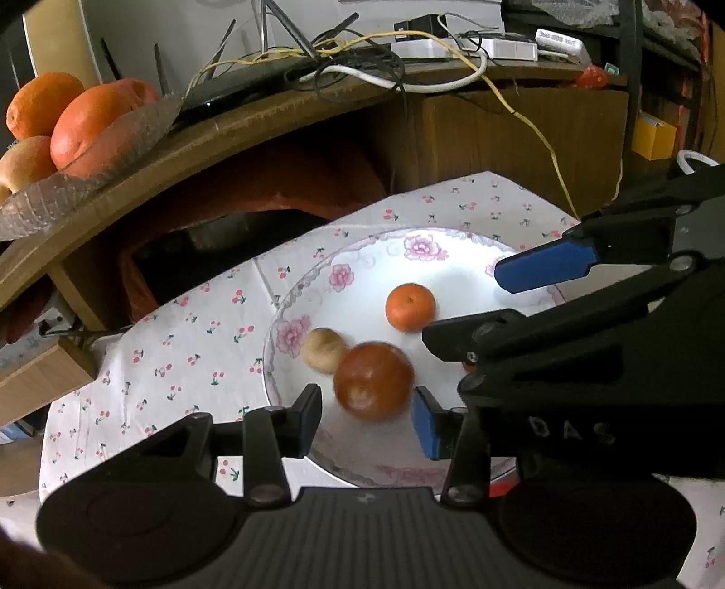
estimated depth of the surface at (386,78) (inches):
9.7
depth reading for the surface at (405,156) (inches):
15.4
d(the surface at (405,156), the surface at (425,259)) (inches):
8.6
